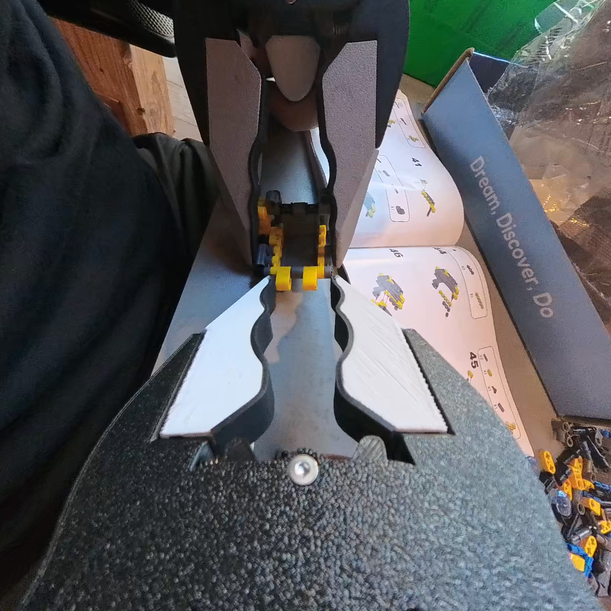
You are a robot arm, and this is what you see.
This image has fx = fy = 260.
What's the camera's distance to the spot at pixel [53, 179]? 10.8 cm, roughly.
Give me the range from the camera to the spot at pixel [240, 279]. 16.2 cm or so.
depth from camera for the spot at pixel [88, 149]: 12.5 cm from the camera.
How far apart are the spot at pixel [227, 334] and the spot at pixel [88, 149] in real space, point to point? I get 12.0 cm.
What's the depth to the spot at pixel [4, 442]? The depth is 9.8 cm.
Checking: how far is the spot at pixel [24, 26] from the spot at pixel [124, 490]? Approximately 18.1 cm.
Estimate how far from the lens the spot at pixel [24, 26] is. Its depth is about 10.6 cm.
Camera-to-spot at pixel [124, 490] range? Approximately 5.2 cm.
